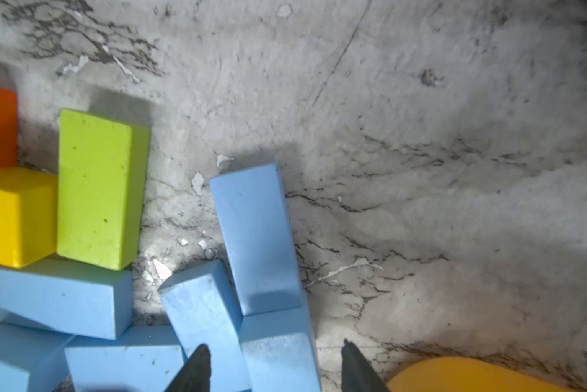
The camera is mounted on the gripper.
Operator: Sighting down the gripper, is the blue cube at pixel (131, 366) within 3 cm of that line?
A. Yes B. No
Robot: B.
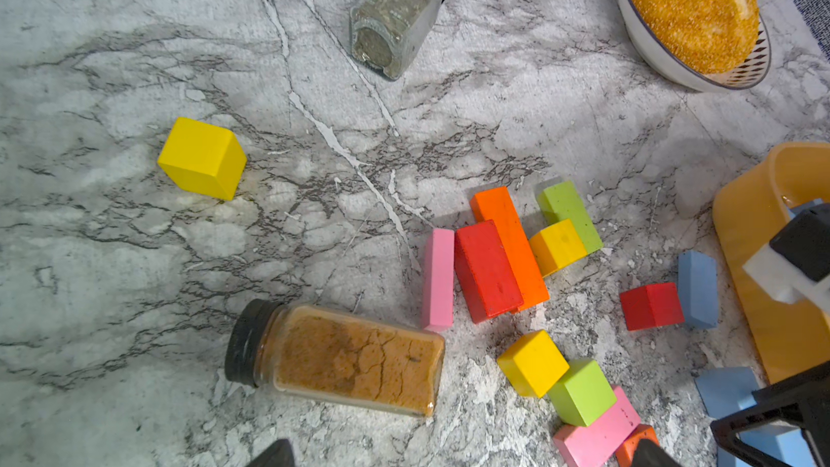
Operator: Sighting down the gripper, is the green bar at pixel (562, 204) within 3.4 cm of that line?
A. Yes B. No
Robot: B.
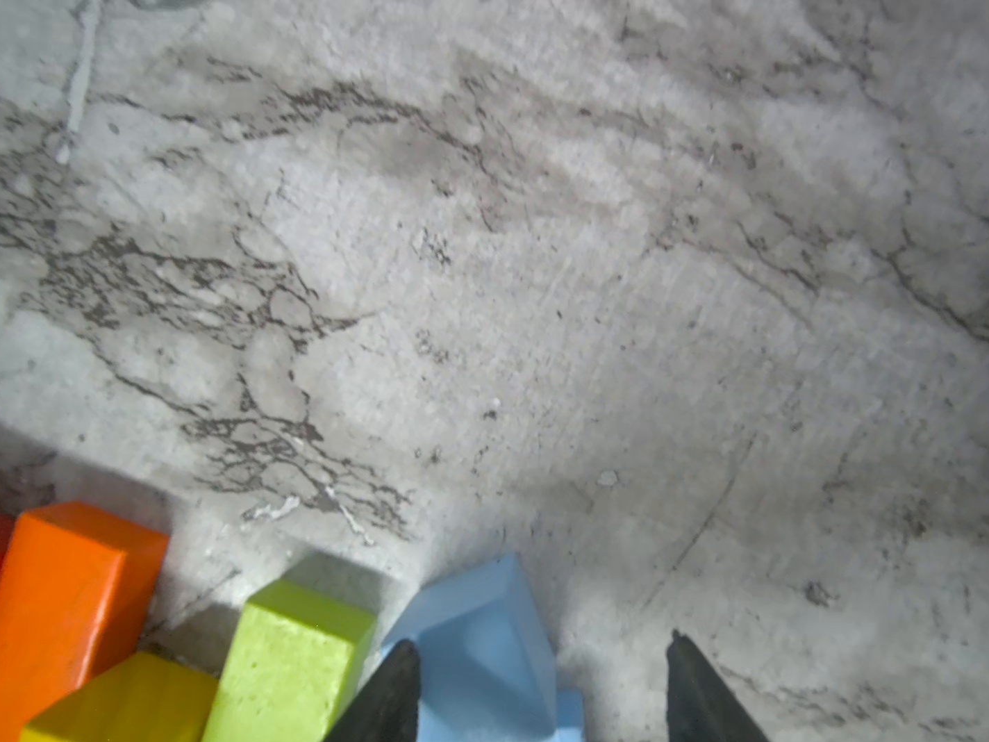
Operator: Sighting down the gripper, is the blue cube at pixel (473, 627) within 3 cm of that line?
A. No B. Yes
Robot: B.
